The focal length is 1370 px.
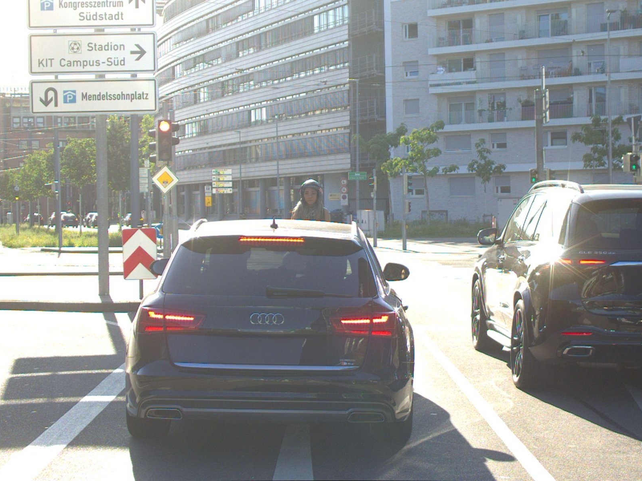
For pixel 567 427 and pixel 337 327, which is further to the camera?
pixel 567 427

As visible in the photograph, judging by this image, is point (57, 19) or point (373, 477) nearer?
point (373, 477)

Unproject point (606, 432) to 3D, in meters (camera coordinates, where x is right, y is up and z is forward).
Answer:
(2.02, -1.35, 9.71)

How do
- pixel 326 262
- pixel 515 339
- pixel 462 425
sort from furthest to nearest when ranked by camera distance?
pixel 515 339 > pixel 462 425 > pixel 326 262

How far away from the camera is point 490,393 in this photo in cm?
1140

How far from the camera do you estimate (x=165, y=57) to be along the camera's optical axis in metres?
21.3

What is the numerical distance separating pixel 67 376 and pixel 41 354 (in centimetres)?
217

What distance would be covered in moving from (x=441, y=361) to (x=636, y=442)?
4.34 m

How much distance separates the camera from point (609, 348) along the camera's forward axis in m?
10.7

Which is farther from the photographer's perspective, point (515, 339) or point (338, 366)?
point (515, 339)

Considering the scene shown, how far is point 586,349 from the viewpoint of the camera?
424 inches

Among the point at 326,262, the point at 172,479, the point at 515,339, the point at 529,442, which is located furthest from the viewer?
the point at 515,339

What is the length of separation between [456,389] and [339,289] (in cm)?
369

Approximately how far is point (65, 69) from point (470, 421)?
1298 cm

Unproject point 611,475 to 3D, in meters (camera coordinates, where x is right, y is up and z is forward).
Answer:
(1.69, -1.36, 7.99)

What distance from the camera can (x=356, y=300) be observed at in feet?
27.0

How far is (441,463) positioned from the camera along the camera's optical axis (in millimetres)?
8386

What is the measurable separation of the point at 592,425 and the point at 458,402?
128cm

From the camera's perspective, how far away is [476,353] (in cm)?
1436

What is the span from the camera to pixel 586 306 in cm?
1092

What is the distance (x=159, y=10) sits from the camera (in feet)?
69.9

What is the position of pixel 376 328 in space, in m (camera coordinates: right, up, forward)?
(0.33, -0.52, 8.15)

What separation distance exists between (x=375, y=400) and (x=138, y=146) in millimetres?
67180
